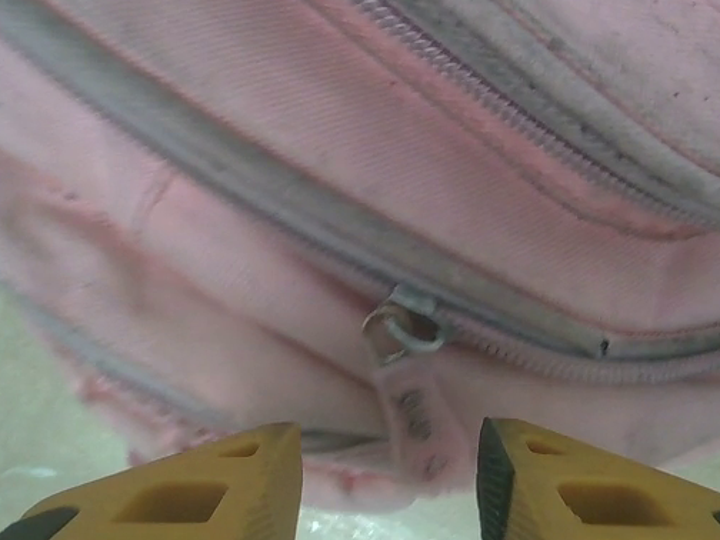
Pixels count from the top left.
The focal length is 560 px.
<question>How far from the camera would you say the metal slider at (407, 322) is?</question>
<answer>3.8in</answer>
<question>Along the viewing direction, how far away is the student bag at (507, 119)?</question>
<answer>3.6in</answer>
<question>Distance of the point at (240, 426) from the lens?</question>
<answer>4.2in</answer>
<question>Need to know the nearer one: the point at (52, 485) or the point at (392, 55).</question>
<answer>The point at (392, 55)</answer>
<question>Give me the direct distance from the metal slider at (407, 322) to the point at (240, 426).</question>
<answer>1.5in</answer>
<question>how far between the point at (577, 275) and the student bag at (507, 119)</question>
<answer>1.2in</answer>
